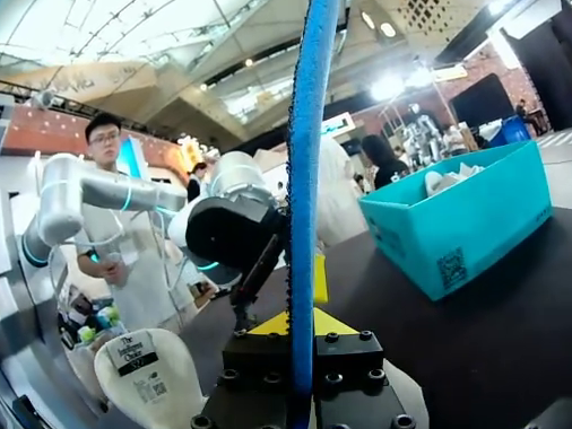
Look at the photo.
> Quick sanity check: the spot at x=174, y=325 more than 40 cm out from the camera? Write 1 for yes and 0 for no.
1
